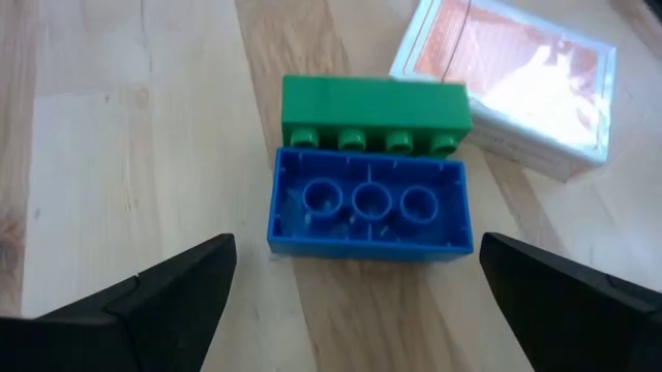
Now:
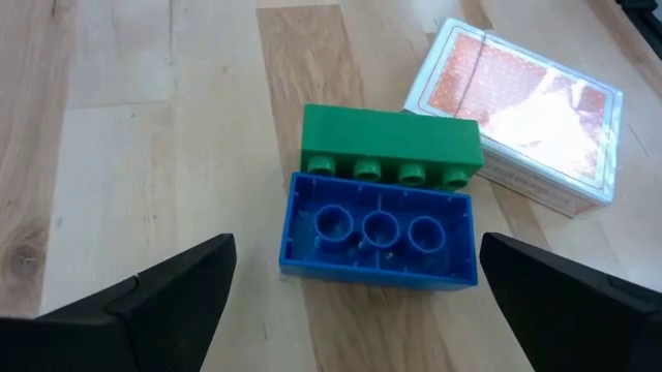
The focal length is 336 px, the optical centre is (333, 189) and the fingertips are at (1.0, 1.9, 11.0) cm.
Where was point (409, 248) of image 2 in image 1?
[402, 219]
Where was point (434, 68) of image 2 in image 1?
[420, 32]
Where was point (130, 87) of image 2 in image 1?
[103, 69]
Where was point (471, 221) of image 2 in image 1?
[464, 189]
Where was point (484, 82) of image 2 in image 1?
[471, 45]
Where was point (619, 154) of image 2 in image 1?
[613, 112]
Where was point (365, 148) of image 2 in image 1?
[349, 117]
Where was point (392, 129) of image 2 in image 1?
[376, 97]
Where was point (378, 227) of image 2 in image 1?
[368, 199]
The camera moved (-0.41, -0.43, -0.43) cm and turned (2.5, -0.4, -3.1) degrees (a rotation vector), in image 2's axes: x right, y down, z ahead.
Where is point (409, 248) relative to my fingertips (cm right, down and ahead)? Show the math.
Match in image 1: (402, 219)
Lens distortion: small, but there's too little parallax to triangulate reliably
Depth by eye ≈ 11.0 cm
Right of the camera = (x - centre x) × depth / focal length = (409 - 333) × 11.0 / 336 = 2.5 cm
Down from the camera = (y - centre y) × depth / focal length = (248 - 189) × 11.0 / 336 = 1.9 cm
Offset = (right, down, depth) - fingertips = (2.5, 1.9, 11.0) - (1.0, 1.9, 11.0) = (1.5, 0.0, 0.0) cm
Is that point where the fingertips would close? yes
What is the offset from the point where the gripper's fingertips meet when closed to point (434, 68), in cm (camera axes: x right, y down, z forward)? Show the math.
Match in image 1: (420, 32)
Lens distortion: small
Corrected for the turn = (420, 32) rotated by (-2.5, 0.4, 3.1) degrees = (429, 54)
Shift in y = 54 - 68 = -14 px
Pixels from centre = 54 - 189 = -135 px
Depth = (focal length × move down - pixels from centre × move ahead) / shift = (336 × (-0.43) - (-135) × (-0.43)) / (-14) = (-144.48 - 58.05) / (-14) = -202.53 / (-14) = 14.5 cm
Right of the camera = (x - centre x) × depth / focal length = (434 - 333) × 14.5 / 336 = 4.4 cm
Down from the camera = (y - centre y) × depth / focal length = (68 - 189) × 14.5 / 336 = -5.2 cm
Offset = (right, down, depth) - fingertips = (4.4, -5.2, 14.5) - (1.0, 1.9, 11.0) = (3.4, -7.1, 3.5) cm
Is that point where the fingertips would close? no
